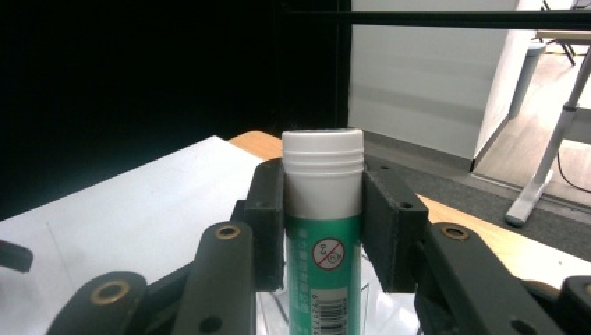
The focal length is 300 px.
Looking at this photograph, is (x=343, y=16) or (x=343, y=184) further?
(x=343, y=16)

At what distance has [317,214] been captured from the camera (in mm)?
88

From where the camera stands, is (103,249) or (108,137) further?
(108,137)

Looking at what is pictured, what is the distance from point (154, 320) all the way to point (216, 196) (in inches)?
15.03

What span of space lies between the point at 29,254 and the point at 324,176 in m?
0.333

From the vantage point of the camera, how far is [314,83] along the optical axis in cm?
131.0

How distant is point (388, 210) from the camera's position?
77 millimetres

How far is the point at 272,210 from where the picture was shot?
74 millimetres

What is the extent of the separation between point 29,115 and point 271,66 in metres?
0.800

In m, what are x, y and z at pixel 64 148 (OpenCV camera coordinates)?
(-0.580, -0.046, 0.758)

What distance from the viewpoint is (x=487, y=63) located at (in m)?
1.323

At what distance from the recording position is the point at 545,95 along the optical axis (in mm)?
2451

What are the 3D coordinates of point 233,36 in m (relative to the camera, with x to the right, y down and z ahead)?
(-0.214, -0.453, 1.053)

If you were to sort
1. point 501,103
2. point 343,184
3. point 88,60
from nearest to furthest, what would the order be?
point 343,184, point 88,60, point 501,103

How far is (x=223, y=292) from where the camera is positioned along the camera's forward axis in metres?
0.053

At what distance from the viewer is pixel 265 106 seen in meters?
1.288

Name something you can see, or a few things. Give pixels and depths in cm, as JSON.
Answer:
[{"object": "green glue stick", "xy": [322, 231], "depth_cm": 8.9}]

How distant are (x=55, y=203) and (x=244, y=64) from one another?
833 mm
